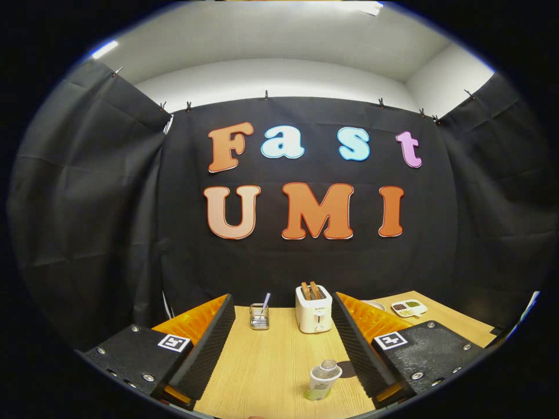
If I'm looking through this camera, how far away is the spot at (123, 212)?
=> approx. 64.1 centimetres
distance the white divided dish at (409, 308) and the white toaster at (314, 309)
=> approx. 47.9 centimetres
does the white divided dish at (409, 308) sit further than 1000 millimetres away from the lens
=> no
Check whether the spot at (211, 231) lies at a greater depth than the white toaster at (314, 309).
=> yes
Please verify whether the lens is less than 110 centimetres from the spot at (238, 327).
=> yes
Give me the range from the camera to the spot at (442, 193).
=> approx. 90.6 centimetres
